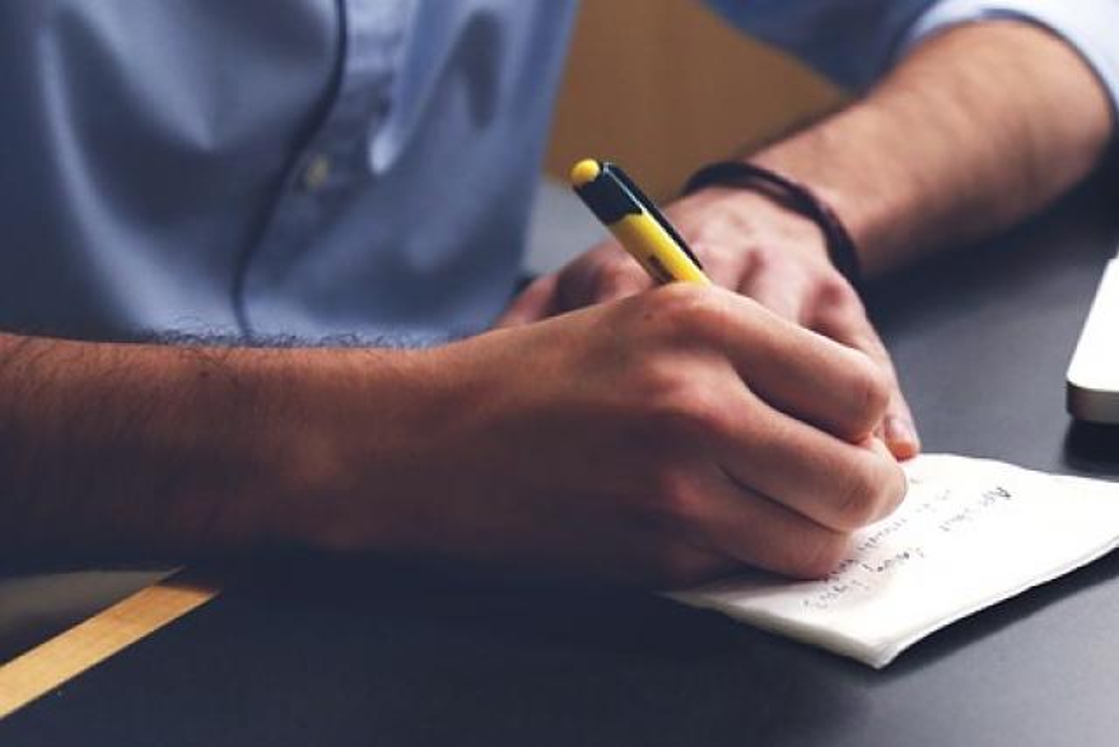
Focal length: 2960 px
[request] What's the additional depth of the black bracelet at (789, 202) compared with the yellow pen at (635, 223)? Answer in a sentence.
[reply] Taking the yellow pen at (635, 223) as the reference, the black bracelet at (789, 202) is farther away by 205 mm.
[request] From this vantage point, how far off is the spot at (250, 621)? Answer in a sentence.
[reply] Relative to the camera, the spot at (250, 621) sits at a depth of 710 mm.
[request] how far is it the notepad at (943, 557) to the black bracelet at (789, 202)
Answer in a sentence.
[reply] From the notepad at (943, 557) to the black bracelet at (789, 202) it is 242 mm.
